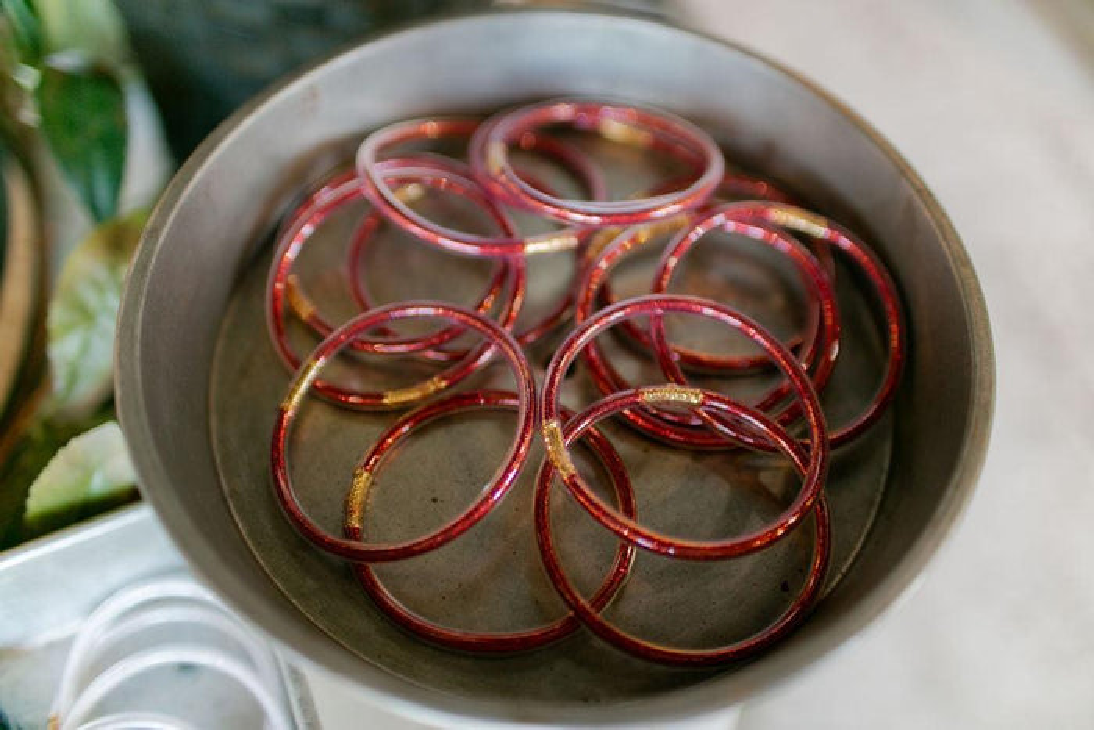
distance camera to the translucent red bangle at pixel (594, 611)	35.1 cm
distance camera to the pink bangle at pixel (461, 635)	34.8 cm
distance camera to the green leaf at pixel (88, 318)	44.1 cm
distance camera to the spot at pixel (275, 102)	39.9 cm
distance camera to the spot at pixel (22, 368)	46.0 cm
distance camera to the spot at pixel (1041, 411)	46.0 cm
